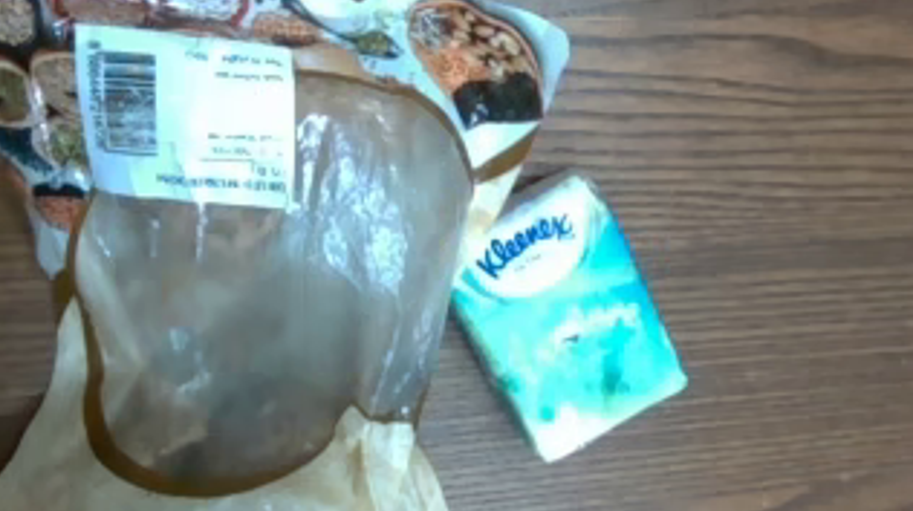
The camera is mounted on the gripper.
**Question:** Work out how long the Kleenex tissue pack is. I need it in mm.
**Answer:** approximately 73 mm

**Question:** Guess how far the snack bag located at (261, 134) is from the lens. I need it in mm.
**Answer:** approximately 221 mm

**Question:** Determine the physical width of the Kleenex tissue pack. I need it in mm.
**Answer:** approximately 52 mm

